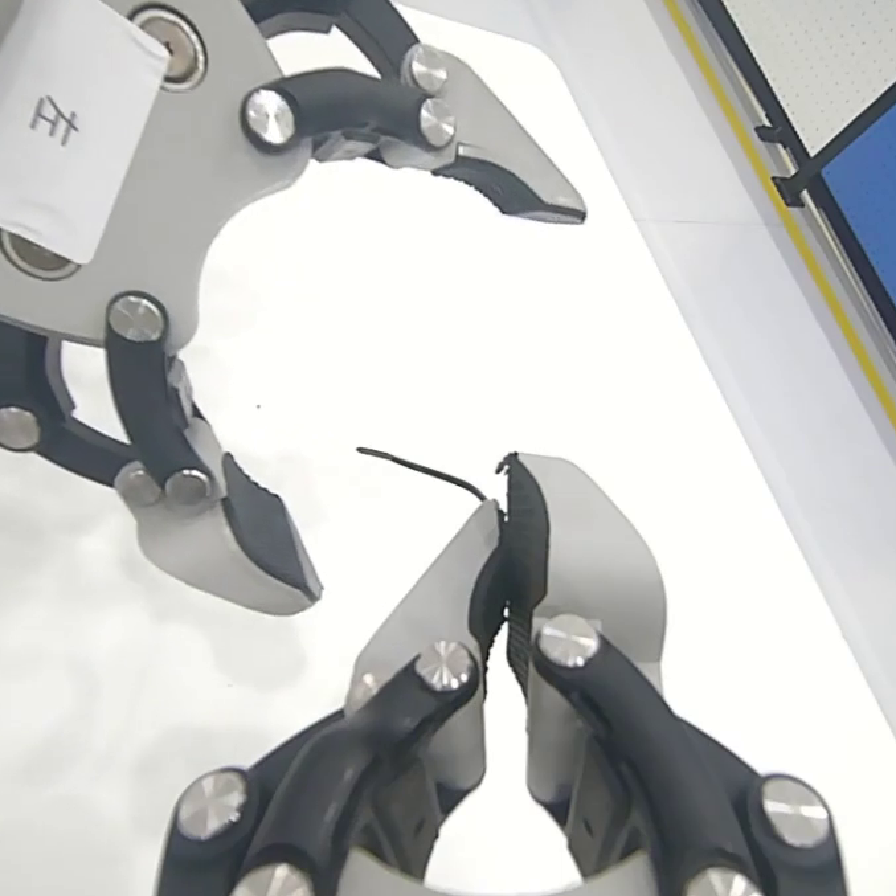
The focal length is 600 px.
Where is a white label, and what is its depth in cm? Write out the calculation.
Position in the image: (43, 142)
Edge pixels: (13, 234), (104, 3)
Size in pixels = √((104 - 13)² + (234 - 3)²) = 248 px
Actual size ≈ 3.9 cm
Depth = focal length · actual size / size in pixels = 600 · 3.9 / 248 = 9.4 cm
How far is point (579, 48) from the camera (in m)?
1.789
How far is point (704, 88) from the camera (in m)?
2.065
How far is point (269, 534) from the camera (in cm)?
14.2
